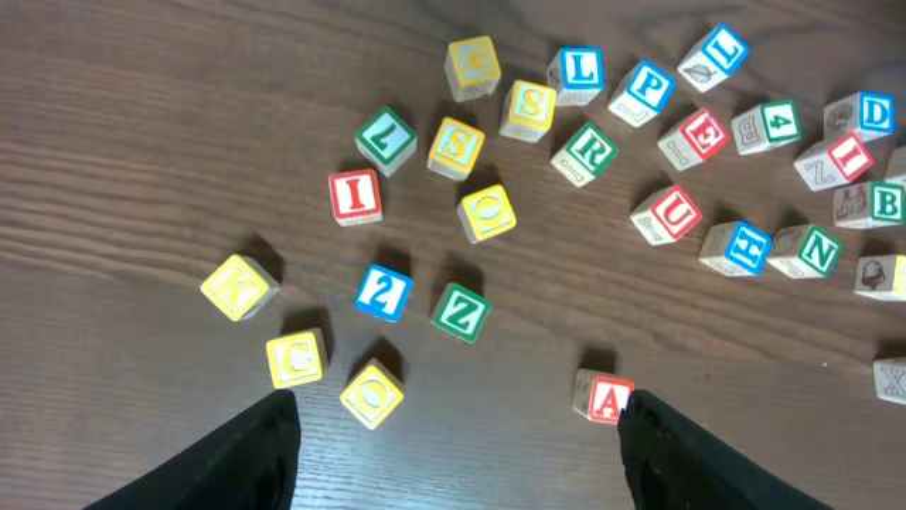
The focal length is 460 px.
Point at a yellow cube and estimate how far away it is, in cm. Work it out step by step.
Location: (373, 395)
Opposite edges: (353, 414), (391, 376)
Span in pixels = sqrt((391 - 353)^2 + (414 - 376)^2) = 54 px
Actual span ≈ 3.3 cm
Depth = focal length * actual span / span in pixels = 460 * 3.3 / 54 = 28.1 cm
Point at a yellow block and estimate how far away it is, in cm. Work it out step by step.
Location: (473, 54)
Opposite edges: (470, 38), (479, 83)
Span in pixels = sqrt((479 - 470)^2 + (83 - 38)^2) = 46 px
Actual span ≈ 3.1 cm
Depth = focal length * actual span / span in pixels = 460 * 3.1 / 46 = 31.0 cm
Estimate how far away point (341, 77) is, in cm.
32.9
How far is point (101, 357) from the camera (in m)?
0.296
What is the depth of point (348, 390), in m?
0.286
